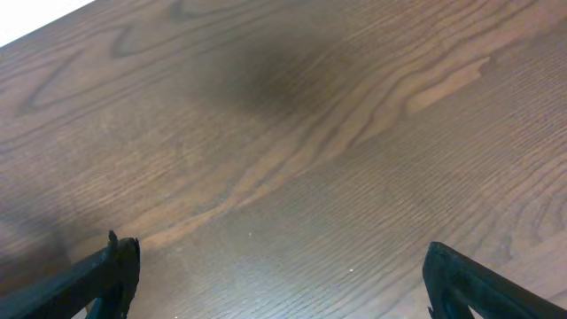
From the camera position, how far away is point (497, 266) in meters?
0.291

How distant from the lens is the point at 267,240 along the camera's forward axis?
1.023ft

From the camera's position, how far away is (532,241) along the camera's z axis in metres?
0.294

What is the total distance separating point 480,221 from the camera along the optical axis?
301 mm

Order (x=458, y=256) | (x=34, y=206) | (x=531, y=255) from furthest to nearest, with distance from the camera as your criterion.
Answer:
(x=34, y=206) > (x=531, y=255) > (x=458, y=256)

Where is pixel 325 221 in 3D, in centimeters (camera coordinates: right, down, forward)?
(4.8, 6.8, 31.2)

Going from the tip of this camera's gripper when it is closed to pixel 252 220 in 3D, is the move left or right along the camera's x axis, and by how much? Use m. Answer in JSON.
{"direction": "left", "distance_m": 0.031}

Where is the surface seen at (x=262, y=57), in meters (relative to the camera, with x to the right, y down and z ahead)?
(-0.023, -0.126, 0.358)

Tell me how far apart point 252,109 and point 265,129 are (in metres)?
0.031

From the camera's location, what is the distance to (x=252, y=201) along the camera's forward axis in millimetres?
322

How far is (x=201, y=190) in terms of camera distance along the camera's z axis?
32.8 centimetres

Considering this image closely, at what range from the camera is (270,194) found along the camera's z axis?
0.322 metres

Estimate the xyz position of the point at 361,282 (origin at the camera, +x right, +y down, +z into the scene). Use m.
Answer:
(0.084, 0.129, 0.297)

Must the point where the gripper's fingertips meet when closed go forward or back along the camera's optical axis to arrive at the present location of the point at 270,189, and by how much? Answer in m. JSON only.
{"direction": "forward", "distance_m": 0.228}

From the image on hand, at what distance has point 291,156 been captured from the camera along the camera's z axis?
12.96 inches

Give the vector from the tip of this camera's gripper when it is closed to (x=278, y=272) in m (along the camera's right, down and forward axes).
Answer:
(-0.002, 0.086, 0.210)

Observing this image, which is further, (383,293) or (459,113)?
(459,113)

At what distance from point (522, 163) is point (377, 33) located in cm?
21.9

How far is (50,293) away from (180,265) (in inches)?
10.57

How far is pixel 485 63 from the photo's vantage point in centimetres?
33.6

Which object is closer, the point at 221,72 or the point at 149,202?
the point at 149,202

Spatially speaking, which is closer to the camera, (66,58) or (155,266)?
(155,266)

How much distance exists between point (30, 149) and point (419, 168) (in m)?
0.466

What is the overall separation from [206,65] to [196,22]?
6.5 centimetres

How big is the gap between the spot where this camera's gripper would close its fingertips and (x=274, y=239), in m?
0.223

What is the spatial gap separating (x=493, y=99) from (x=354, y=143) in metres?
0.168

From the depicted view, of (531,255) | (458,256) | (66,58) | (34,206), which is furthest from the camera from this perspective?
(66,58)
